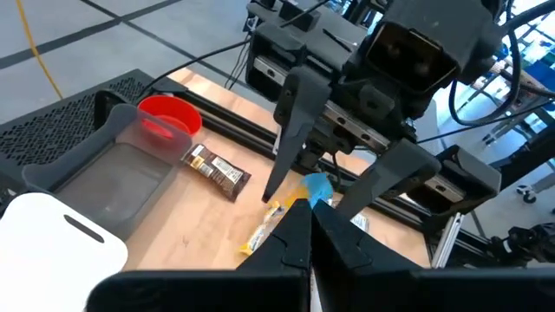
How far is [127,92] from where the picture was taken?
979 mm

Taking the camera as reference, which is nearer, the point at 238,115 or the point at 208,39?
the point at 238,115

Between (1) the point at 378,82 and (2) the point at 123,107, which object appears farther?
(2) the point at 123,107

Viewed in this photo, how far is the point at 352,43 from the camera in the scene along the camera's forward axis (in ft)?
3.322

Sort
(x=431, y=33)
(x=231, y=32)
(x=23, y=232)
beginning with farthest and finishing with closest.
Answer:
(x=231, y=32) > (x=23, y=232) > (x=431, y=33)

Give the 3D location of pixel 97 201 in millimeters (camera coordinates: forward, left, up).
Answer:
(413, 270, -63)

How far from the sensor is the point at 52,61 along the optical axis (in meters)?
1.694

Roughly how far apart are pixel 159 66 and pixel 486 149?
4.068 meters

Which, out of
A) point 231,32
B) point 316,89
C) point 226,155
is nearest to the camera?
point 316,89

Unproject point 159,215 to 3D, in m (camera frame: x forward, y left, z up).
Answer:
(0.441, 0.190, -0.089)

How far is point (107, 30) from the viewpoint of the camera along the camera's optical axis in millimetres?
2141

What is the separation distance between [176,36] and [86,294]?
265.2 centimetres

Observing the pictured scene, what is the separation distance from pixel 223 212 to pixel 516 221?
3453mm

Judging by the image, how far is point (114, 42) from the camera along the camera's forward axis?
2.083 meters

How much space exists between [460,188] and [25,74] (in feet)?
6.949

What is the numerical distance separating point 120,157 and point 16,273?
0.767 feet

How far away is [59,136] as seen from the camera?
0.760 metres

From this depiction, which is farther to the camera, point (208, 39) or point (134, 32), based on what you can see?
point (208, 39)

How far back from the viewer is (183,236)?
17.21 inches

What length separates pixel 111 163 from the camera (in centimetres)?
46.4

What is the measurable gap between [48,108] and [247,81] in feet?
2.861

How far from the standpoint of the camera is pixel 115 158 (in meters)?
0.474

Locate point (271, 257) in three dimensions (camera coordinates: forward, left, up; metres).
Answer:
(0.062, 0.002, -0.022)
